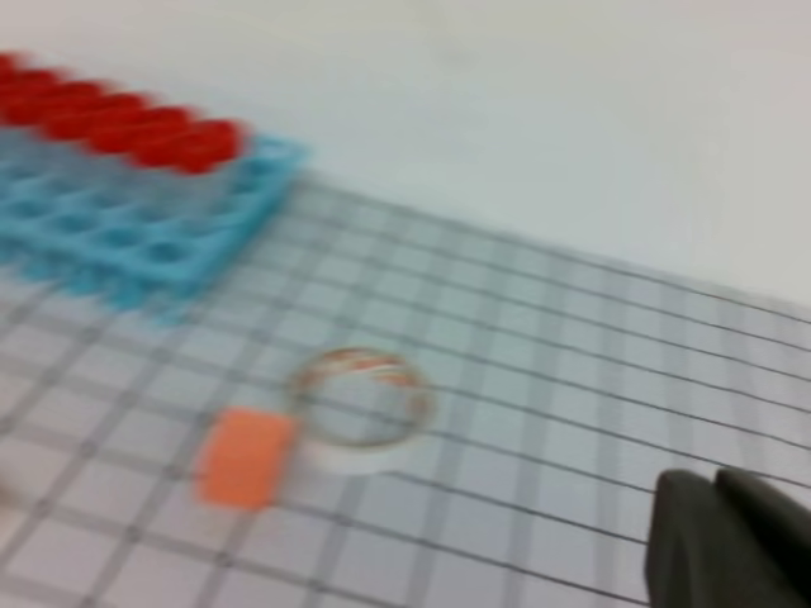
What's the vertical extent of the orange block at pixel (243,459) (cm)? 3.8
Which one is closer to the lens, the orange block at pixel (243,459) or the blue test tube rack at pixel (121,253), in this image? orange block
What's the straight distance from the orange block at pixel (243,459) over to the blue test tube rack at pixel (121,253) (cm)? 17.1
